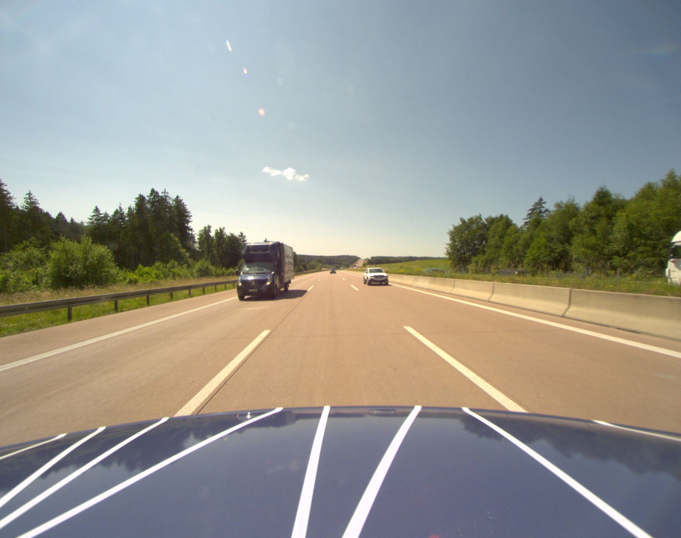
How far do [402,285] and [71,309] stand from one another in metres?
21.1

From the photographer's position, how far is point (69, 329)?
25.9 ft

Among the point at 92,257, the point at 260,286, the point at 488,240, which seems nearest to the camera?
the point at 260,286

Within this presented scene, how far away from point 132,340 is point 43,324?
16.4 ft

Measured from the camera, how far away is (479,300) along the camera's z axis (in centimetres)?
1202

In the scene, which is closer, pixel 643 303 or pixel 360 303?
pixel 643 303

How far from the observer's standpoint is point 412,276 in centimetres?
2254

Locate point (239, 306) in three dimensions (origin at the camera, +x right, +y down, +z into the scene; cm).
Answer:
(-474, 175, 1225)

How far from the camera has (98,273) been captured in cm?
2738

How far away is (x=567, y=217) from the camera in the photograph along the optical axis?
48.2 m

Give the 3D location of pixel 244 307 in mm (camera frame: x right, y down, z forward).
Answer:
(-4373, 1737, 11910)

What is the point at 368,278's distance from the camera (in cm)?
2665

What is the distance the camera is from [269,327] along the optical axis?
7723mm

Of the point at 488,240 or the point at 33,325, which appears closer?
the point at 33,325

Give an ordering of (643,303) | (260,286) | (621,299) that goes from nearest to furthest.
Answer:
(643,303) < (621,299) < (260,286)

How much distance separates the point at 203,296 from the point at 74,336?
1048 centimetres

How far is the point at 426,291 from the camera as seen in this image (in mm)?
17930

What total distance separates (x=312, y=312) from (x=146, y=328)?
5.40 metres

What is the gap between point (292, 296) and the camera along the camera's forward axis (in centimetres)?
1651

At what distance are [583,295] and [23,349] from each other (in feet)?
45.8

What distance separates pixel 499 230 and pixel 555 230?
19.6 metres

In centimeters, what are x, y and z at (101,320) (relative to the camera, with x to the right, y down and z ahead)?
(-884, 189, 940)

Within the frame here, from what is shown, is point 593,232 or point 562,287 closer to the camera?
point 562,287
